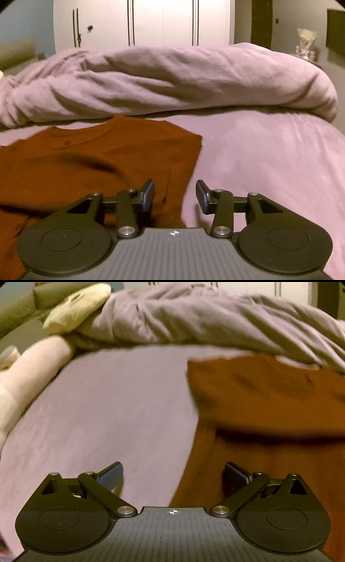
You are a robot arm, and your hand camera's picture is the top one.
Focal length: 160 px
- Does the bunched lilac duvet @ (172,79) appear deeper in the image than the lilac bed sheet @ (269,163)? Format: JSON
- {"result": true}
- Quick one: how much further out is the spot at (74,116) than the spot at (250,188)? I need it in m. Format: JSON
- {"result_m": 0.157}
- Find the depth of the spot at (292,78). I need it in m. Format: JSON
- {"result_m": 0.315}
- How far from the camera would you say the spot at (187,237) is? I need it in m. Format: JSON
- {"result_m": 0.054}
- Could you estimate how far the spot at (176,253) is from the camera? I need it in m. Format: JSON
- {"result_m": 0.046}
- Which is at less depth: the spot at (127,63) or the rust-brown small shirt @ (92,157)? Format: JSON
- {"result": "rust-brown small shirt @ (92,157)"}
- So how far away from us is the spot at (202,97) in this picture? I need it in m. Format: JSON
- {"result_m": 0.326}
